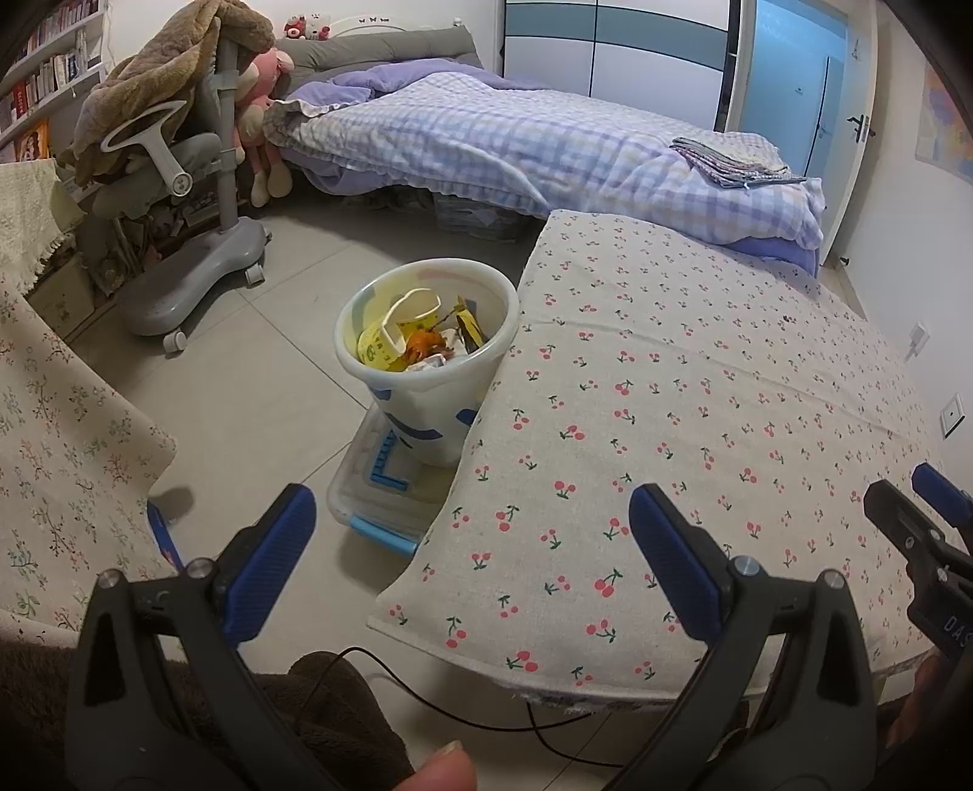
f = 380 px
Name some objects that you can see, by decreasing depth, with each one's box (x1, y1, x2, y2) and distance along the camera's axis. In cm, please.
1. bed: [265, 26, 824, 274]; 88.8 cm
2. folded plaid cloth: [671, 137, 806, 189]; 43.7 cm
3. white trash can: [334, 259, 520, 466]; 35.5 cm
4. cherry print tablecloth: [370, 211, 938, 703]; 27.0 cm

